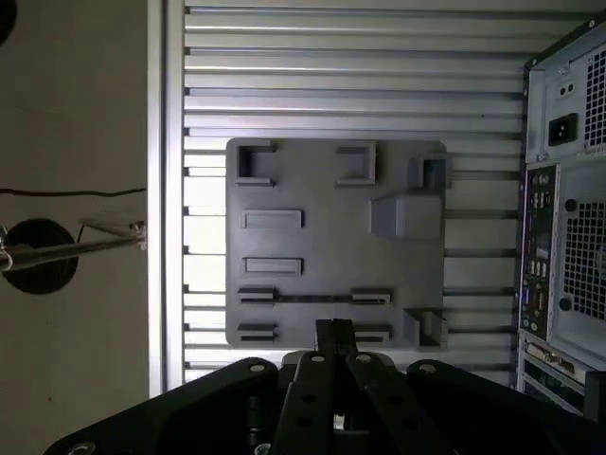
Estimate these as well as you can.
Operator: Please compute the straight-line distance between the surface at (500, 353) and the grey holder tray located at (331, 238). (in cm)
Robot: 21.2 centimeters.
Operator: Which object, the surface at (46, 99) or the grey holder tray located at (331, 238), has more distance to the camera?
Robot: The surface at (46, 99).
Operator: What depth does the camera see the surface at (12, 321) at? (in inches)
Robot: 45.4 inches.
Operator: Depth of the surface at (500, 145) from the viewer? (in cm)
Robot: 37.2 centimeters.
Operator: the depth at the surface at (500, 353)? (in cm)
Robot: 38.3 centimeters.
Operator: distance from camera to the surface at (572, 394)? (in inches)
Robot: 11.8 inches.
